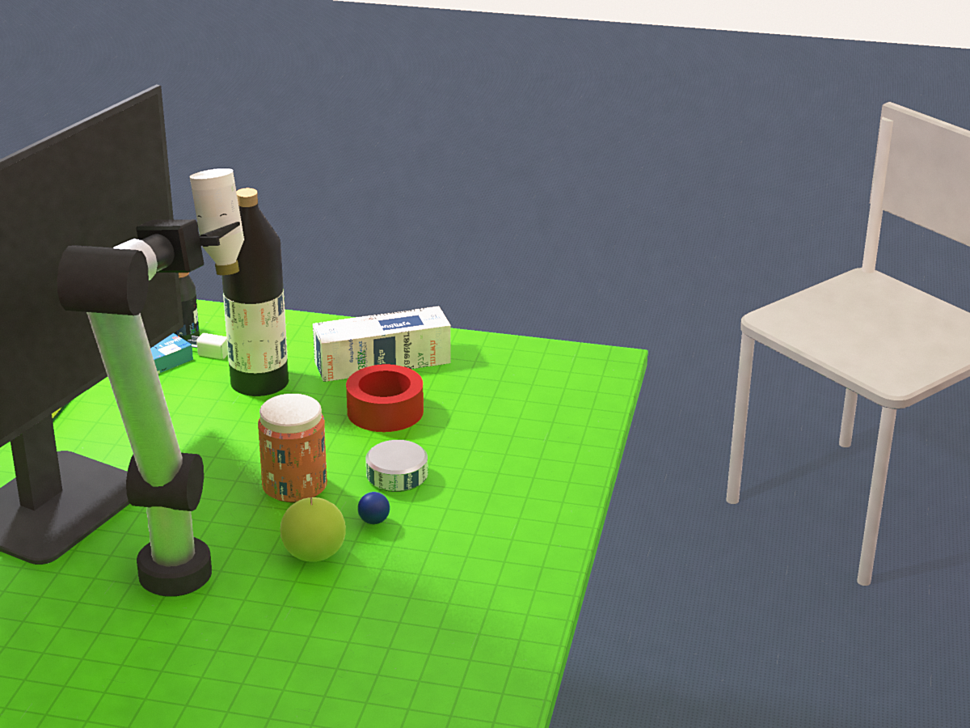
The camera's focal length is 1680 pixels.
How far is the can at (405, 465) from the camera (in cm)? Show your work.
True size ≈ 8.2 cm
Edges: (366, 465), (427, 465)
Apparent size = 427 - 366 = 61 px
Depth = focal length · true size / apparent size = 1680 · 8.2 / 61 = 225.8 cm
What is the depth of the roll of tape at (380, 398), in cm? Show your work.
True size ≈ 10.9 cm
Edges: (347, 398), (423, 398)
Apparent size = 423 - 347 = 76 px
Depth = focal length · true size / apparent size = 1680 · 10.9 / 76 = 240.9 cm
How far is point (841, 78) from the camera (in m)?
6.144
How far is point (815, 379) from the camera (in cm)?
425.2
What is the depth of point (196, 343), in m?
2.600
